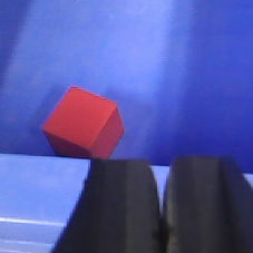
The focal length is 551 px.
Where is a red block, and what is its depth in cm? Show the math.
Location: (83, 123)
Opposite edges: (53, 112), (117, 143)
Apparent span = sqrt((117 - 53)^2 + (143 - 112)^2) = 71 px
Physical span: about 4.7 cm
Distance = focal length * physical span / apparent span = 551 * 4.7 / 71 = 36.5 cm
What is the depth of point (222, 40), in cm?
41.8
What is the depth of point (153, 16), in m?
0.438
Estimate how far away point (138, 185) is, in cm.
9.7
